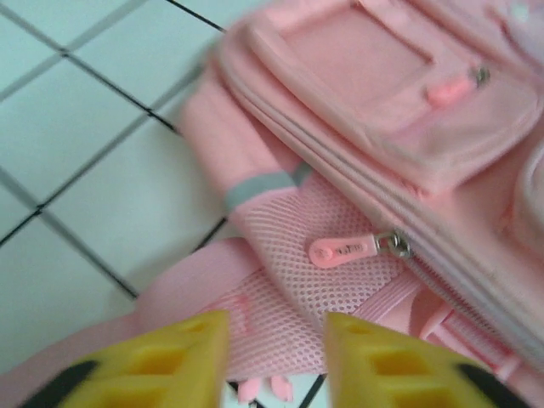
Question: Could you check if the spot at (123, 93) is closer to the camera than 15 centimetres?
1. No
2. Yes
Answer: 1

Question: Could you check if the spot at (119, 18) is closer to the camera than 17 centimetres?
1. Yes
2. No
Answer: 2

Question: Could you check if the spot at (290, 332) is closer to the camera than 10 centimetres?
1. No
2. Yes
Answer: 1

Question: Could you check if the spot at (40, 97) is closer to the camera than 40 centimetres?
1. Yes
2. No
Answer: 1

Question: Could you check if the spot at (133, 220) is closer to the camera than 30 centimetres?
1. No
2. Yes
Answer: 2

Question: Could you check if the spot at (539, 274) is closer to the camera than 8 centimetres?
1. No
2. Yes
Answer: 1

